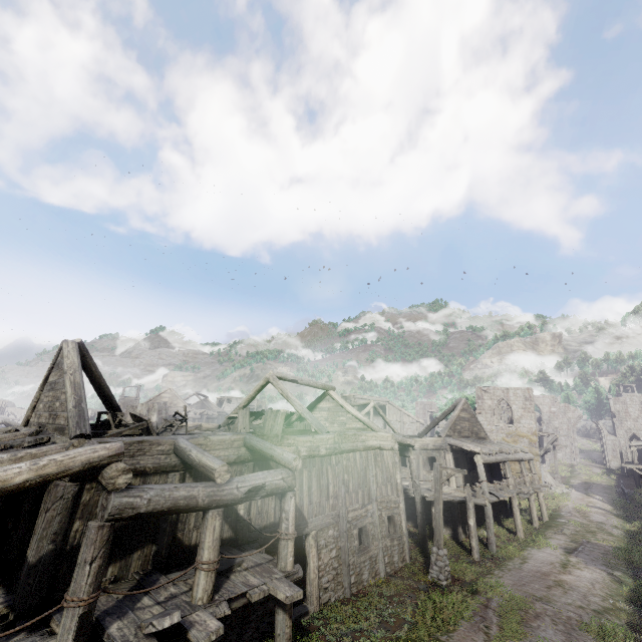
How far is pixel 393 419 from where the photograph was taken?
4803 centimetres

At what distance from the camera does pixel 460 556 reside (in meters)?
16.9

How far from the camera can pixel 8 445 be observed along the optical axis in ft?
26.8

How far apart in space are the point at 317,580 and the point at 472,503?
1085cm

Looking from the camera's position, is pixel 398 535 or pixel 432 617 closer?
pixel 432 617

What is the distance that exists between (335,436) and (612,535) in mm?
24256

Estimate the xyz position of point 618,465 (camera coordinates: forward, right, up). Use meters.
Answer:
(48.03, 44.50, -21.69)

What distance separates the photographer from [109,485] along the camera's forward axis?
19.3 ft

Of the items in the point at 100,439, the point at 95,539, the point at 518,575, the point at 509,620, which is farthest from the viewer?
the point at 518,575

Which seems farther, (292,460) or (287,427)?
(287,427)

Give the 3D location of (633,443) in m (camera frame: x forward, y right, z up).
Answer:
(39.50, 38.45, -15.12)

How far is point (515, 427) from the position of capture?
36781mm

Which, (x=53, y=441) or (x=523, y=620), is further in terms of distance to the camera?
(x=523, y=620)

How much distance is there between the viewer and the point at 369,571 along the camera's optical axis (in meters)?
13.5

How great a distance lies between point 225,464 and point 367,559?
386 inches

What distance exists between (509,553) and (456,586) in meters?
6.51

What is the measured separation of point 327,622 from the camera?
34.5ft

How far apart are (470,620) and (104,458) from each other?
42.8 feet

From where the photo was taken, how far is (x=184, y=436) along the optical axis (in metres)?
9.57

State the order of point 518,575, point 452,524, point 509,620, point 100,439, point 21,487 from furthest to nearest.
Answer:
point 452,524 → point 518,575 → point 509,620 → point 100,439 → point 21,487

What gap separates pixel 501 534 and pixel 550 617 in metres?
11.1

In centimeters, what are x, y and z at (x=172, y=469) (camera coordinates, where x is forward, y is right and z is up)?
(868, -403, -403)

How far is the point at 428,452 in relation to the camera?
74.2 ft
